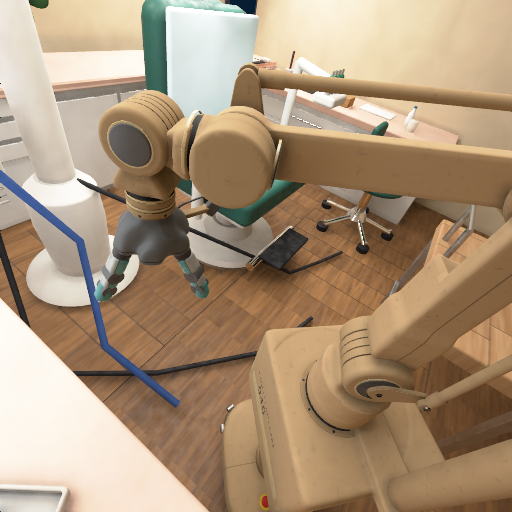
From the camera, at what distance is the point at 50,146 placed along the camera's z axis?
1.287m

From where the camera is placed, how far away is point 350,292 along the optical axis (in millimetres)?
2248

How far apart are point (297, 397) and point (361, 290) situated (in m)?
1.816

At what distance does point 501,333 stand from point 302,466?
3.471ft

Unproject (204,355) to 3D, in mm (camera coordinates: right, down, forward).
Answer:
(-300, 580, 1668)

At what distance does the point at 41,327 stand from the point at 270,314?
135.1cm

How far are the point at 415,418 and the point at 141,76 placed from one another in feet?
8.823

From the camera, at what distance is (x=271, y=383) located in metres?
0.683

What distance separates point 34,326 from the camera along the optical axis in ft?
5.260

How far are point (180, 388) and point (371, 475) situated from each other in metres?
1.182

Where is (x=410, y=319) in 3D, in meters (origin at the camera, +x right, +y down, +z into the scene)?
(0.217, 0.089, 0.402)

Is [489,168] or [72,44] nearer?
[489,168]

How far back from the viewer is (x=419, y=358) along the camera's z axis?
0.446 meters

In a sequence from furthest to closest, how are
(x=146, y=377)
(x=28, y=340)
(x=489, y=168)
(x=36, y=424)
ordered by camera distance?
(x=146, y=377), (x=28, y=340), (x=36, y=424), (x=489, y=168)

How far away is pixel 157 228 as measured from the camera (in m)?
0.361

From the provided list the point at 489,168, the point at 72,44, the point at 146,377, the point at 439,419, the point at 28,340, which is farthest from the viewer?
the point at 72,44

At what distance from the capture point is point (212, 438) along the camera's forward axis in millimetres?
1383

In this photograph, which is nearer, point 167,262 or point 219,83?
point 219,83

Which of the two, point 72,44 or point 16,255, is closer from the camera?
point 16,255

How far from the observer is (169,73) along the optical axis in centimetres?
145.9

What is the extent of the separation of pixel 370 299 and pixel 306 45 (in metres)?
3.055

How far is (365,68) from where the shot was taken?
3160mm

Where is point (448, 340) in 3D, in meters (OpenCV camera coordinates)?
(0.276, 0.121, 0.410)
